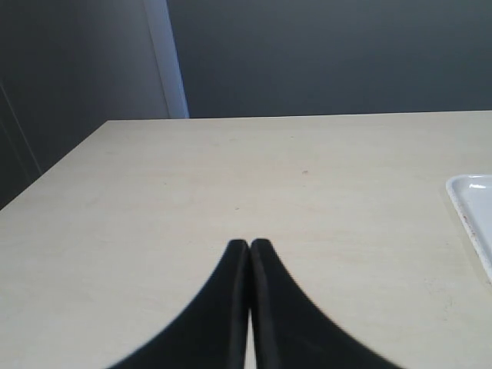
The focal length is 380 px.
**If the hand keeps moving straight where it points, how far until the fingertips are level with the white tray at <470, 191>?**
312 millimeters

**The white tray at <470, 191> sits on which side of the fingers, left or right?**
Right

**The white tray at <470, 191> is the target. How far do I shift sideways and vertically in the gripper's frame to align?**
Right: 265 millimeters, down: 113 millimeters

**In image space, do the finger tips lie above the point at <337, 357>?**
Yes

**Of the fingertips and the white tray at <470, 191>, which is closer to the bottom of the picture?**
The fingertips

